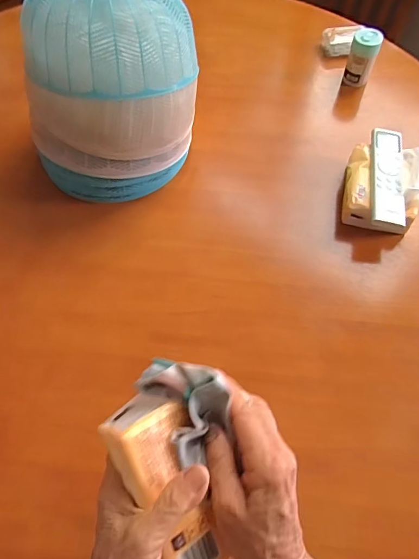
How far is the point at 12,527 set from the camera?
17.96 inches

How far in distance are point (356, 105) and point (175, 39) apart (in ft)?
1.334

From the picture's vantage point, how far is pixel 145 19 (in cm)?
48.6

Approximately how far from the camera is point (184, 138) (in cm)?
62.7

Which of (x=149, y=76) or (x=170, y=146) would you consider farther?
(x=170, y=146)

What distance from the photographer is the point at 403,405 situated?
492 millimetres

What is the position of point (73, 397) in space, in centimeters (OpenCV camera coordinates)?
(-17.0, 14.8, 51.2)

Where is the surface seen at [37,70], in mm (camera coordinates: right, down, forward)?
(-216, -261, 512)

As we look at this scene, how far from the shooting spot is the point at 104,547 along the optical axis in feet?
0.879

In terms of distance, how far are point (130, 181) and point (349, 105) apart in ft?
1.472

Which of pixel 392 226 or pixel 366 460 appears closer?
pixel 366 460

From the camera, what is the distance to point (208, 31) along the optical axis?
3.120 ft

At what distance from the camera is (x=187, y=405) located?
0.293 metres

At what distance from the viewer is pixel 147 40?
0.491m

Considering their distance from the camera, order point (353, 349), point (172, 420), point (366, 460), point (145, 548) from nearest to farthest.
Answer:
point (145, 548), point (172, 420), point (366, 460), point (353, 349)

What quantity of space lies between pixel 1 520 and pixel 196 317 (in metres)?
0.320

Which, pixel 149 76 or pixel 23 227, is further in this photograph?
pixel 23 227

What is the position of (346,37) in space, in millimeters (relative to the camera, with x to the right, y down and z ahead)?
(258, -456, 770)

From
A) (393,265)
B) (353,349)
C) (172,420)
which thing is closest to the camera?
(172,420)

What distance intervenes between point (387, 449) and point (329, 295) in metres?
0.198

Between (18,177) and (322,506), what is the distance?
2.117 ft

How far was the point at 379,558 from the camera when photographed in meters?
0.426

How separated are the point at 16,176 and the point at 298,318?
19.81 inches
